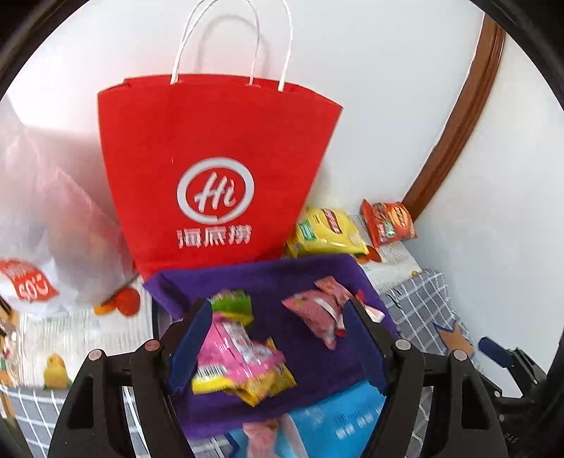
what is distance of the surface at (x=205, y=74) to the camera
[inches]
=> 7.4
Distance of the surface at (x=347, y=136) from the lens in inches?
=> 13.9
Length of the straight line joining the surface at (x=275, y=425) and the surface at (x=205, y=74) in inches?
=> 16.3
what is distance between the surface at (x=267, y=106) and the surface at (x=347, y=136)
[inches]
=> 9.7
